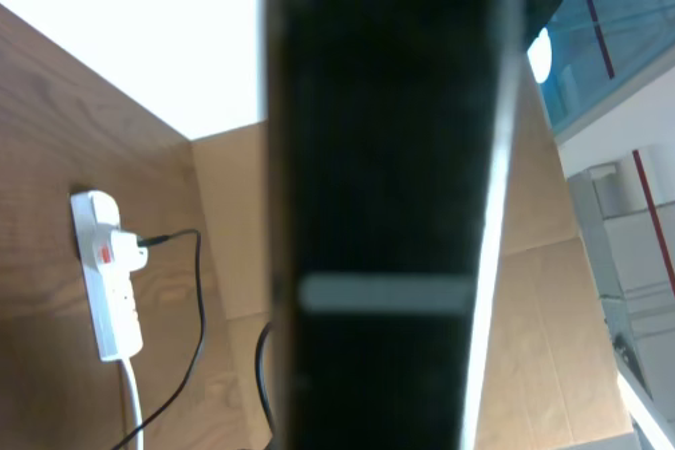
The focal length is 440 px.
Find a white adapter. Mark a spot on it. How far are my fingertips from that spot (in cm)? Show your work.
Where the fingertips would meet: at (353, 395), depth ≈ 9.5 cm
White adapter: at (111, 253), depth ≈ 50.4 cm
Ahead = object depth - fingertip depth = 50.4 - 9.5 = 40.9 cm
Right of the fingertips ≈ -28.6 cm
Down from the fingertips ≈ -1.9 cm
Distance = sqrt(ahead^2 + right^2 + down^2) = sqrt(40.9^2 + (-28.6)^2 + (-1.9)^2) = 49.9 cm
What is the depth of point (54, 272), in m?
0.472
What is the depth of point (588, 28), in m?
3.287
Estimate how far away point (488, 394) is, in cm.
90.8
